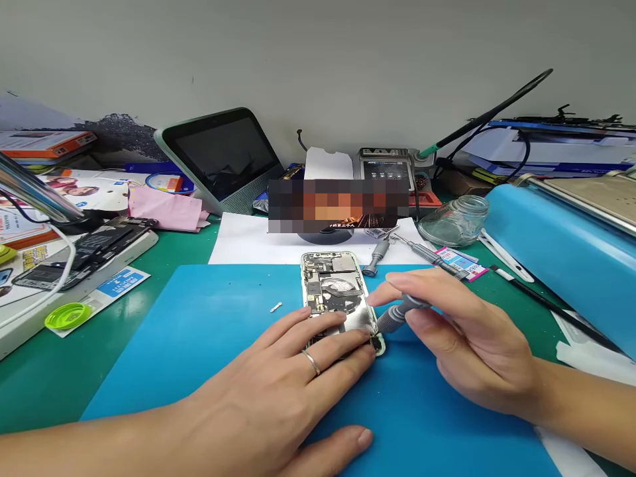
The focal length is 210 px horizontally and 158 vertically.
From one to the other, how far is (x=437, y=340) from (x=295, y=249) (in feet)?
0.655

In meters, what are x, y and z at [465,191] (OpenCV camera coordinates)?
(0.266, -0.114, 0.381)

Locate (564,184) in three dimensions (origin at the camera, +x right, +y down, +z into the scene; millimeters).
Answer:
(294, -86, 254)

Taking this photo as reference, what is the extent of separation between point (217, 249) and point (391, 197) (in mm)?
254

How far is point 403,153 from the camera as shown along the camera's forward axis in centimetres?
30.8

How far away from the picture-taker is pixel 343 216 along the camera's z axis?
282 millimetres

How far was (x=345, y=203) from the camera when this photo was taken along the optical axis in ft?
0.927

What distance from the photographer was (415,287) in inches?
4.59

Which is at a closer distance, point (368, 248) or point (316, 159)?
point (368, 248)

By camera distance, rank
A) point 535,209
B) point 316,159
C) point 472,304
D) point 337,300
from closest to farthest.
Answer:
point 472,304 → point 337,300 → point 535,209 → point 316,159

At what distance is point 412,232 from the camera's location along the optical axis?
0.325 metres

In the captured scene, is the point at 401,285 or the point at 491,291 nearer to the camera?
the point at 401,285

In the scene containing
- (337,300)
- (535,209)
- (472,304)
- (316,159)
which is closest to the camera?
(472,304)

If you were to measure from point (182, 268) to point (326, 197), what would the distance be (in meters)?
0.218

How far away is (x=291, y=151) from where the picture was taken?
1.361ft

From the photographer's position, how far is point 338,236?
1.024 feet

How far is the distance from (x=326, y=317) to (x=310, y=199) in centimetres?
18.8

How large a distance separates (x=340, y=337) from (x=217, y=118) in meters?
0.367

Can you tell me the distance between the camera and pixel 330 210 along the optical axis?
0.280 m

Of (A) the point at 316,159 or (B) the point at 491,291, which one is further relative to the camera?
(A) the point at 316,159

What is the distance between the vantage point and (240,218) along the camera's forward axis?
0.302 metres

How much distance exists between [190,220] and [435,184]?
0.507m

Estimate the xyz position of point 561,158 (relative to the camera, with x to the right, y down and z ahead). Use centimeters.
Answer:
(38.7, -16.9, 33.6)
